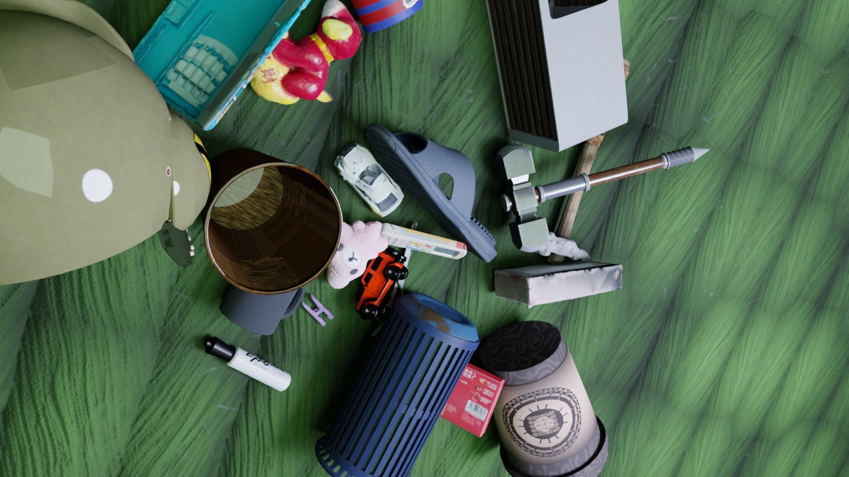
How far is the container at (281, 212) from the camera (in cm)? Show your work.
Opposite edges: (260, 152), (260, 294)
Physical size across the view ~ 15.2 cm
Apparent size = 294 - 152 = 142 px
Focal length ~ 610 px
Distance = focal length * physical size / apparent size = 610 * 15.2 / 142 = 65.3 cm
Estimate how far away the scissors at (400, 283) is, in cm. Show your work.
Opposite edges: (416, 222), (375, 335)
Physical size across the view ~ 16.7 cm
Apparent size = sqrt((416 - 375)**2 + (335 - 222)**2) = 120 px
Distance = focal length * physical size / apparent size = 610 * 16.7 / 120 = 84.9 cm
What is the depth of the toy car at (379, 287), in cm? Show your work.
Opposite edges: (401, 253), (359, 314)
Physical size across the view ~ 9.9 cm
Apparent size = sqrt((401 - 359)**2 + (314 - 253)**2) = 74 px
Distance = focal length * physical size / apparent size = 610 * 9.9 / 74 = 81.6 cm
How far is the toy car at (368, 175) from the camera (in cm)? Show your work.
Opposite edges: (342, 149), (395, 209)
Physical size across the view ~ 10.2 cm
Apparent size = sqrt((395 - 342)**2 + (209 - 149)**2) = 80 px
Distance = focal length * physical size / apparent size = 610 * 10.2 / 80 = 77.8 cm
